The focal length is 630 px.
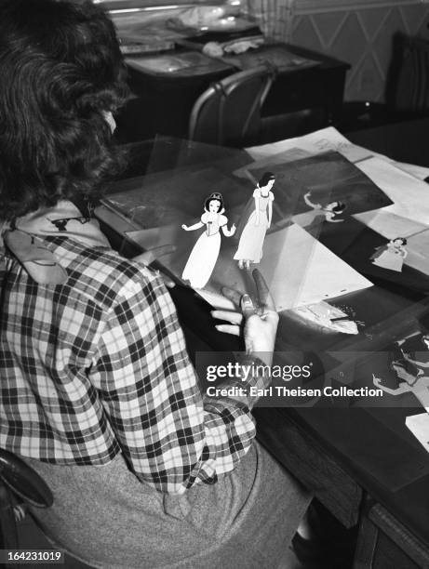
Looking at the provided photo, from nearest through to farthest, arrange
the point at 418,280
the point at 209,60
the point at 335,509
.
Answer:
the point at 335,509 → the point at 418,280 → the point at 209,60

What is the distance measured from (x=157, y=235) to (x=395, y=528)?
0.61 metres

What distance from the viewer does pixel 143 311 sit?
0.78m

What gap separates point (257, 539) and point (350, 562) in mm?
442

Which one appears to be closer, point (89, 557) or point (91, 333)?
point (91, 333)

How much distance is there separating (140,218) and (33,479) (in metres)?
0.52

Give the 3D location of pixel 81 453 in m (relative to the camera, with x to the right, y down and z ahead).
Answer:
(-0.18, 0.23, 0.87)

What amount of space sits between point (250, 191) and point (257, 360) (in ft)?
0.97

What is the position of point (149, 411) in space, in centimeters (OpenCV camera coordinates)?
(-8, 16, 81)

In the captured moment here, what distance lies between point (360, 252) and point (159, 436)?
506 millimetres

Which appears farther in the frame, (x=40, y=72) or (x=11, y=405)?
(x=11, y=405)

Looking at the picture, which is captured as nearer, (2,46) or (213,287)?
(2,46)

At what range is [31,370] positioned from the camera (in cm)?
82

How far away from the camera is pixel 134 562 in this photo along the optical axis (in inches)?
37.8

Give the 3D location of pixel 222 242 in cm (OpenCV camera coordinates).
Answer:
(1, -7, 98)

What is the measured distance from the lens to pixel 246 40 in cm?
259

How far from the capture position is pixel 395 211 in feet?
4.08

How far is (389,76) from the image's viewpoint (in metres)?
3.85

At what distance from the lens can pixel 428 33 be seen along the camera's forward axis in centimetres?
377

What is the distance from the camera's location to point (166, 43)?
248 centimetres

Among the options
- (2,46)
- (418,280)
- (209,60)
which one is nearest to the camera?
(2,46)

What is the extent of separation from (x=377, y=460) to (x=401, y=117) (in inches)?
60.7

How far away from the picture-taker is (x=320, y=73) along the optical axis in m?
2.42
